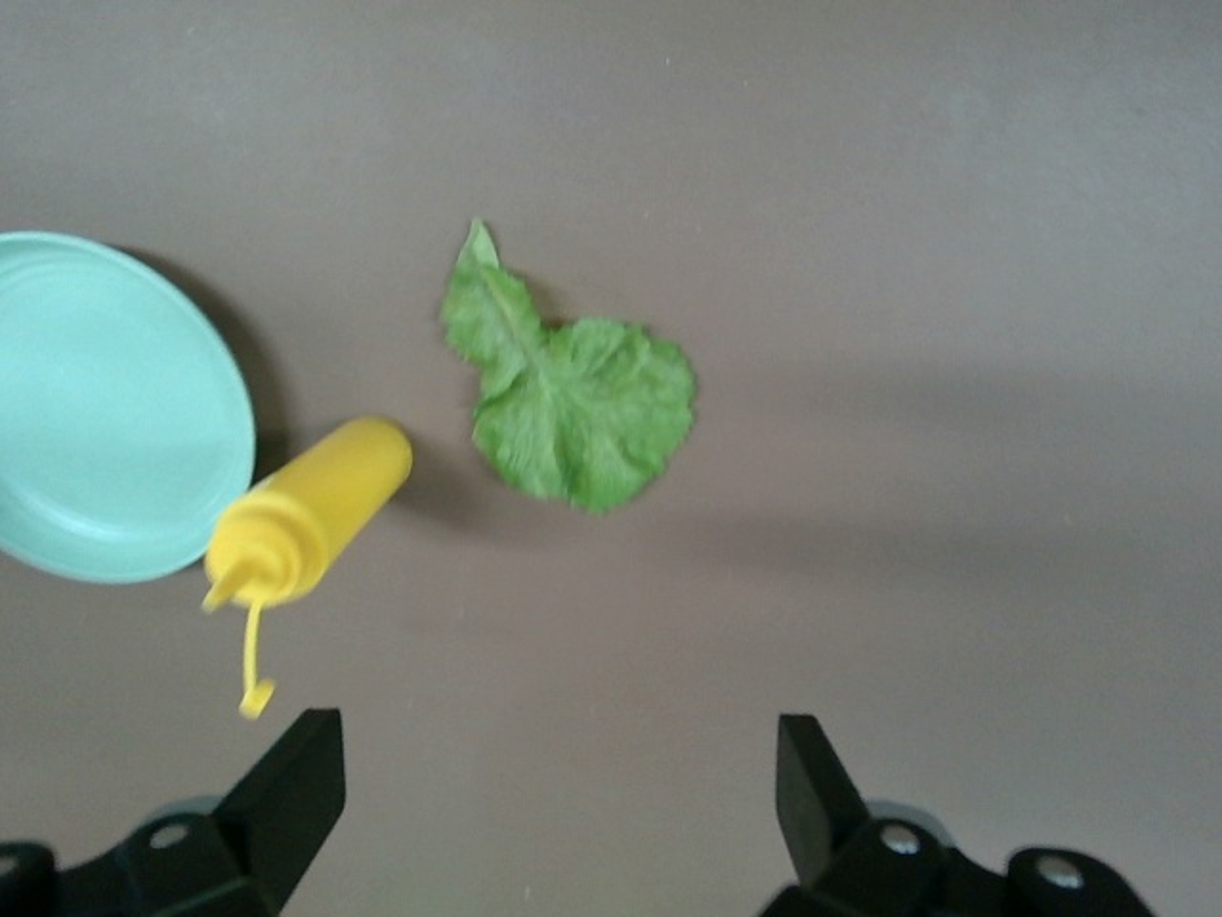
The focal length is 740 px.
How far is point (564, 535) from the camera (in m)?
0.446
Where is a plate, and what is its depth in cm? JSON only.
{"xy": [98, 413], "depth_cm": 42.5}
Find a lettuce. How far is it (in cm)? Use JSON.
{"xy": [571, 394], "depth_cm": 40.4}
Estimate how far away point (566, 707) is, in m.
0.487
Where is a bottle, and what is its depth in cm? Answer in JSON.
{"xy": [304, 516], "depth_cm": 29.9}
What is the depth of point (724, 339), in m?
0.405
